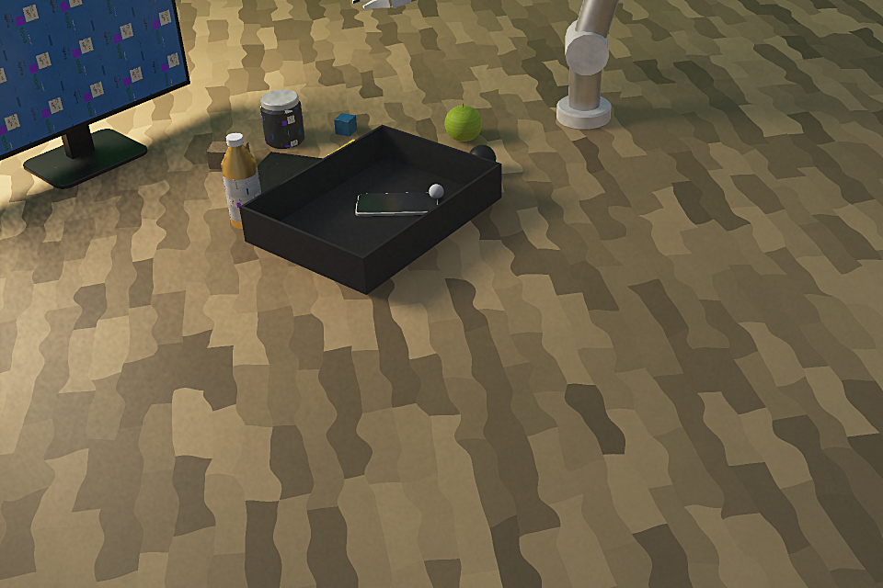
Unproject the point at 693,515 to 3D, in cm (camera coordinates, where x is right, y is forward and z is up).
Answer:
(32.7, 136.9, -28.8)

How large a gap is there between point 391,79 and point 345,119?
300mm

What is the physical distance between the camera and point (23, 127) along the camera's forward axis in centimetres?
210.9

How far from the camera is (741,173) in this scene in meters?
2.098

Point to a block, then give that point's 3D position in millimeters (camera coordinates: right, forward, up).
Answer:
[345,124], at (-208, 2279, 367)

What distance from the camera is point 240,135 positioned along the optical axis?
192.0cm

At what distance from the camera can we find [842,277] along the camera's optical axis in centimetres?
179.1

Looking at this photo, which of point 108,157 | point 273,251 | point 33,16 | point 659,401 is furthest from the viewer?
point 108,157

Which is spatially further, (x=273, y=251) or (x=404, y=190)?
(x=404, y=190)

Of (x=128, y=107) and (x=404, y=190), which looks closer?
(x=404, y=190)

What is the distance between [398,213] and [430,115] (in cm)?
44.3

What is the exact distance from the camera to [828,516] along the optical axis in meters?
1.359

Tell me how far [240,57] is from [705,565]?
1.863 m

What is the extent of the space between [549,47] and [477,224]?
865mm

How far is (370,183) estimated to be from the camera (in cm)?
211.4

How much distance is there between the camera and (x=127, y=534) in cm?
137.9

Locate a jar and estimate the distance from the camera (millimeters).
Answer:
(281, 118), 2210 millimeters

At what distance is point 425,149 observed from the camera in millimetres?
2113

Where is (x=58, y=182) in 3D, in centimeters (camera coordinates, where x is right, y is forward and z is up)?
(-78.2, 215.1, 22.8)
